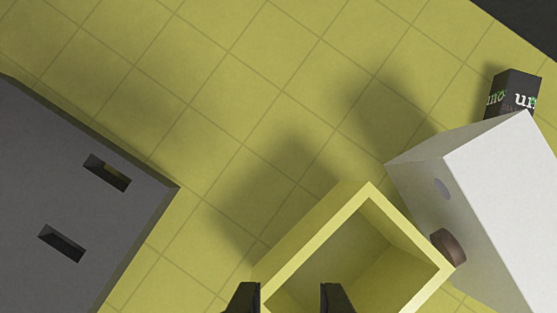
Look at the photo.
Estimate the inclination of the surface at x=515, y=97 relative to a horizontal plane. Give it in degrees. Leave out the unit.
0
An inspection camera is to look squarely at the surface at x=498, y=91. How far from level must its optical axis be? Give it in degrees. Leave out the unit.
0
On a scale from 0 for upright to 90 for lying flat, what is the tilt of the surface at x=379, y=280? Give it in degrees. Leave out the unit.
0
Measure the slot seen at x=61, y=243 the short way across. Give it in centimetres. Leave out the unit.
1
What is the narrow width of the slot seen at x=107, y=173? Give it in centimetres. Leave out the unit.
1
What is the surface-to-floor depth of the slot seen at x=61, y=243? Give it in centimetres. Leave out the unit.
2
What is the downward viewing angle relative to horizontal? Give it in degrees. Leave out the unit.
86
